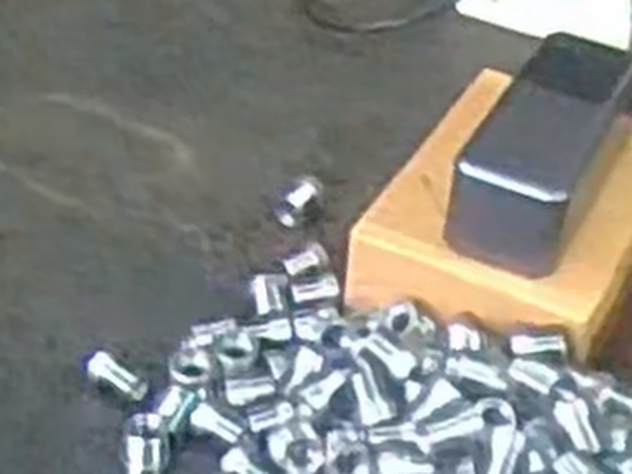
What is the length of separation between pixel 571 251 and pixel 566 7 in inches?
12.28

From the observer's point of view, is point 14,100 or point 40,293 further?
point 14,100

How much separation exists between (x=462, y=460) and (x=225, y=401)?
0.117 metres

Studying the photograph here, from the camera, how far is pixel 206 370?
617mm

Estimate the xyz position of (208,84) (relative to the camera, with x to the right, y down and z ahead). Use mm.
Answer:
(-64, -90, 822)

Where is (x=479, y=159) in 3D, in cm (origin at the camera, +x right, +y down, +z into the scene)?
(7.2, -3.4, 61.0)

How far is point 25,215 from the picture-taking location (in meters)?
0.720

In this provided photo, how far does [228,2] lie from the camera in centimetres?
89.7

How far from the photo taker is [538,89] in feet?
2.115

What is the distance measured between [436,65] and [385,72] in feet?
0.122

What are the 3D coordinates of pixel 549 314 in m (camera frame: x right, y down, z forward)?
(0.103, 0.034, 0.609)

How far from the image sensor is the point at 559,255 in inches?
24.82

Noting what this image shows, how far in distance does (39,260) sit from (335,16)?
29.9 centimetres

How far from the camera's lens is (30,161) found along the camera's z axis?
75.6 cm

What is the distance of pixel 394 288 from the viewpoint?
2.121 feet

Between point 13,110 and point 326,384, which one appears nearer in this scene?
point 326,384

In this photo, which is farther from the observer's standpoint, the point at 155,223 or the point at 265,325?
the point at 155,223

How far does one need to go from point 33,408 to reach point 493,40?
43.6cm

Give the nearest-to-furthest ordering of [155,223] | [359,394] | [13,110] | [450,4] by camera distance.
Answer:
[359,394] < [155,223] < [13,110] < [450,4]

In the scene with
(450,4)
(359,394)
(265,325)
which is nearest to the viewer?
(359,394)

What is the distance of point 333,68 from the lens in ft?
2.817

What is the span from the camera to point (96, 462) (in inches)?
22.95

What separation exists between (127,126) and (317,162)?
0.359ft
